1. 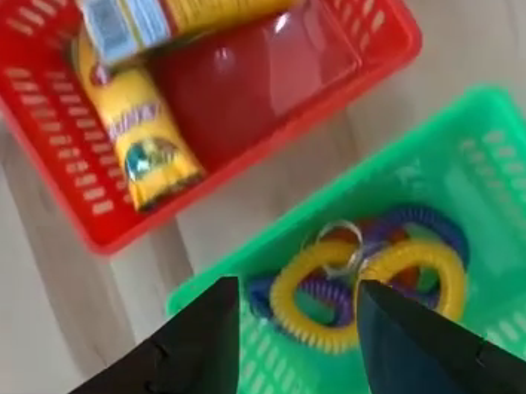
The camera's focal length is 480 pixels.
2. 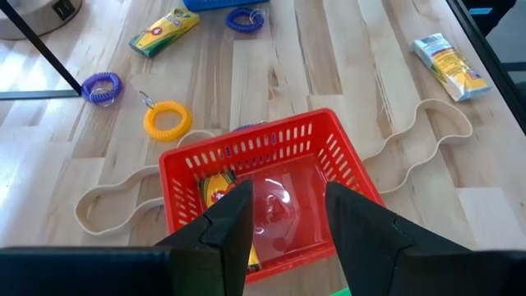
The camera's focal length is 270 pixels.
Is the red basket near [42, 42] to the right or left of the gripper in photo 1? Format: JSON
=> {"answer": "left"}
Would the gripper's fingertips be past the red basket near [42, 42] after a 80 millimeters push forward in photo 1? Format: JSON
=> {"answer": false}
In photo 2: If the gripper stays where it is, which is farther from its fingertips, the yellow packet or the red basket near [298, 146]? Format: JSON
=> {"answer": "yellow packet"}
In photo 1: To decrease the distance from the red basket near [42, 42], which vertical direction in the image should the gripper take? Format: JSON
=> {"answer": "up"}
